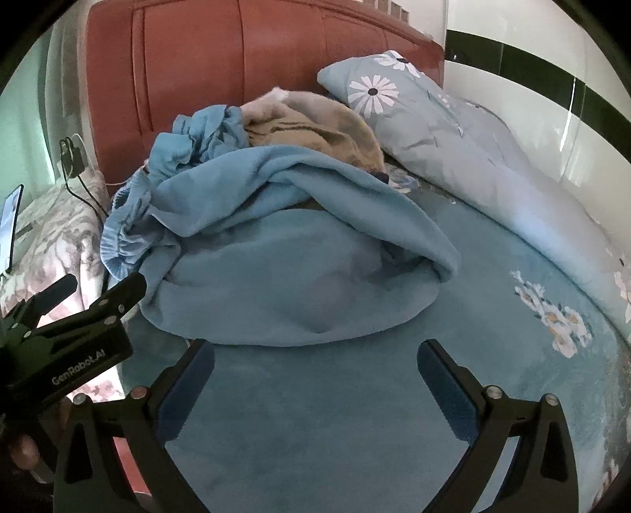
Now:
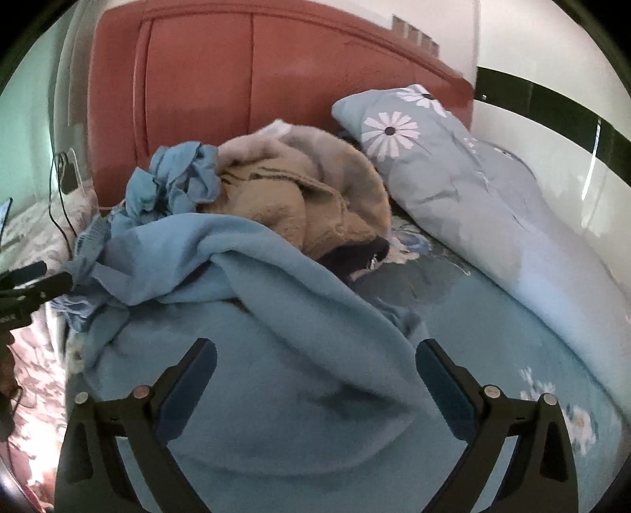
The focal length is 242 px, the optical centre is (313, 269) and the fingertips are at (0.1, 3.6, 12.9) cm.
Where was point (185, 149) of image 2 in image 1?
[215, 111]
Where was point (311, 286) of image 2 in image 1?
[359, 181]
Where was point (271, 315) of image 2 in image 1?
[335, 203]
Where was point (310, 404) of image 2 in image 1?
[360, 281]
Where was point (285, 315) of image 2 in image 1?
[345, 202]
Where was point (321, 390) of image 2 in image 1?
[369, 265]
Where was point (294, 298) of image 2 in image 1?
[350, 191]
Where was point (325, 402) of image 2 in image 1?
[371, 279]
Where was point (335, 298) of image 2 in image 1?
[376, 189]
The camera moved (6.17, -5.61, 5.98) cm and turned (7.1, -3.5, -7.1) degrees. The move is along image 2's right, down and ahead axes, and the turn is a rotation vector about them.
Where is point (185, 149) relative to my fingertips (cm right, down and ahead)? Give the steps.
Same point in image 1: (215, 111)
Lens distortion: too large to triangulate
Depth ≈ 24.0 cm
Right of the camera ≈ -15.6 cm
Down from the camera ≈ -14.7 cm
From the fingertips = (right, down, depth) − fingertips = (-15.6, -14.7, 24.0) − (0.1, 3.6, 12.9) = (-15.7, -18.3, 11.1) cm
Between the fingers? no
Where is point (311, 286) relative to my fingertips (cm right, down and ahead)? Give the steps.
Same point in image 1: (359, 181)
Lens distortion: small
Without the rotation = (359, 181) rotated by (-7.1, 3.5, 7.1) degrees = (381, 220)
Parallax in x = 381 − 311 = 70 px
Pixels from centre = 381 − 313 = 68 px
Depth = (focal length × move right − pixels from centre × move ahead) ÷ parallax = (242 × 6.17 − 68 × 5.98) ÷ 70 = (1493.14 − 406.64) ÷ 70 = 1086.5 ÷ 70 = 15.5 cm
Right of the camera = (x − centre x) × depth ÷ focal length = (311 − 313) × 15.5 ÷ 242 = -0.1 cm
Down from the camera = (y − centre y) × depth ÷ focal length = (286 − 269) × 15.5 ÷ 242 = 1.1 cm
From the fingertips = (right, down, depth) − fingertips = (-0.1, 1.1, 15.5) − (0.1, 3.6, 12.9) = (-0.2, -2.5, 2.6) cm
Between the fingers? no
